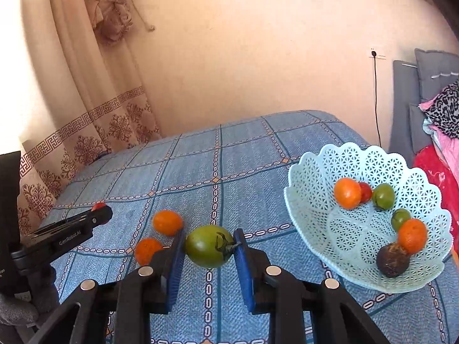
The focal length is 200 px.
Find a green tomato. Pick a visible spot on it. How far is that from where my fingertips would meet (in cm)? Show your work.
Where the fingertips would meet: at (209, 240), depth ≈ 12.9 cm
Green tomato: at (208, 246), depth ≈ 11.0 cm
Forward = object depth - fingertip depth = 11.0 - 12.9 = -1.9 cm
Right of the fingertips ≈ 0.0 cm
Down from the fingertips ≈ -0.1 cm
Distance = √(forward² + right² + down²) = √((-1.9)² + 0.0² + (-0.1)²) = 1.9 cm
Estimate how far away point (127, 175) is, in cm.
43.8
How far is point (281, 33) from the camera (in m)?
0.762
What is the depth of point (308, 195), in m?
0.209
